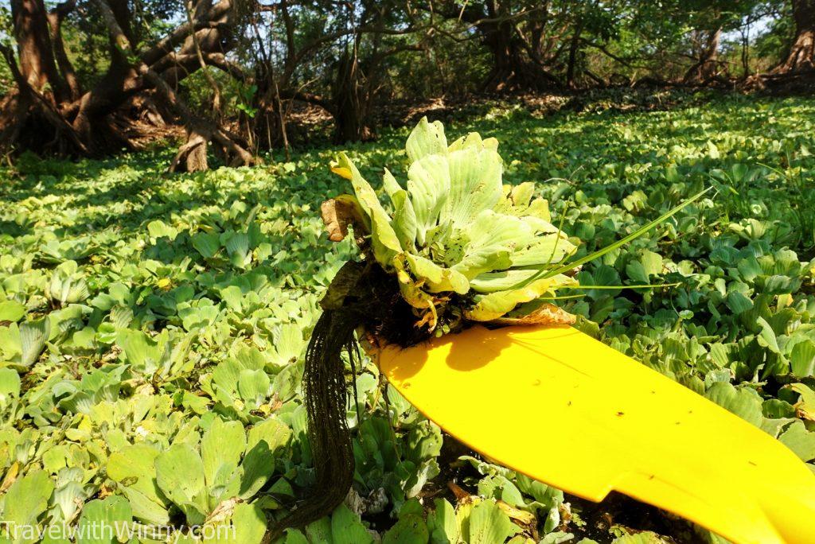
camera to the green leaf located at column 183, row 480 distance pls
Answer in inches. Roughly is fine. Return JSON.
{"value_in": 25}

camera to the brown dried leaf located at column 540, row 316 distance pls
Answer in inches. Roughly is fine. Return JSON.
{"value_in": 21}

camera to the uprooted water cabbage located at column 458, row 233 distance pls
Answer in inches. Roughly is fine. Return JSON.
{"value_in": 21}

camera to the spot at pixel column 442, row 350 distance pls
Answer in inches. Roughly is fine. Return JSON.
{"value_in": 20}

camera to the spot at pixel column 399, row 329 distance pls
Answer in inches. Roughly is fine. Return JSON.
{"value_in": 20}

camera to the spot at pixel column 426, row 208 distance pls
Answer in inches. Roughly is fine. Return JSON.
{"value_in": 20}

